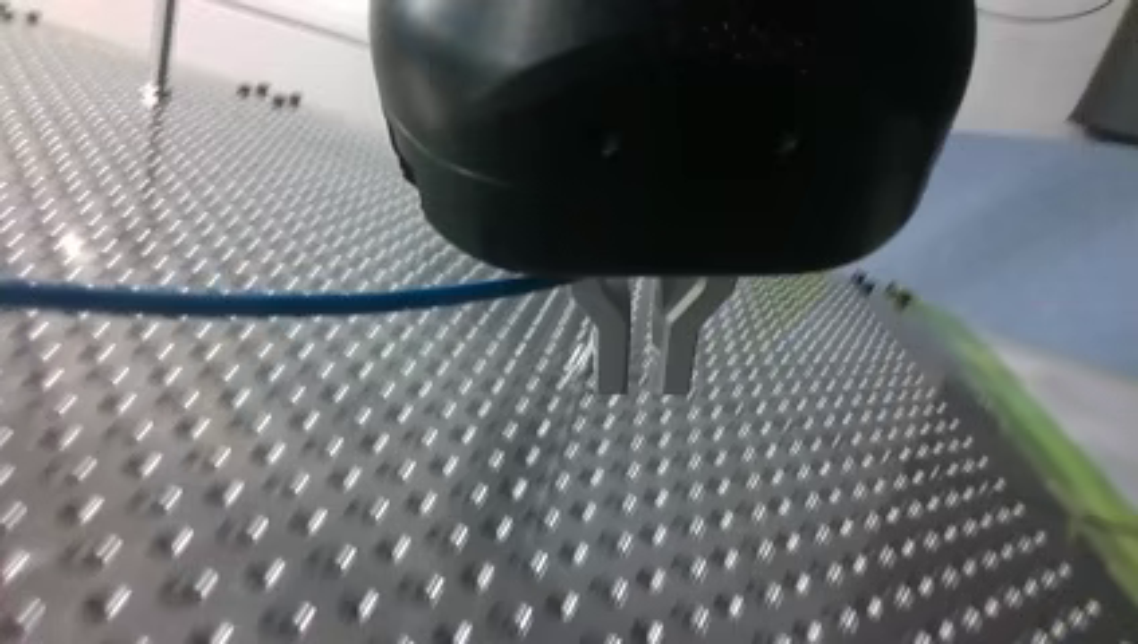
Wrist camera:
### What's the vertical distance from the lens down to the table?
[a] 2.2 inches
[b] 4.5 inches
[b] 4.5 inches

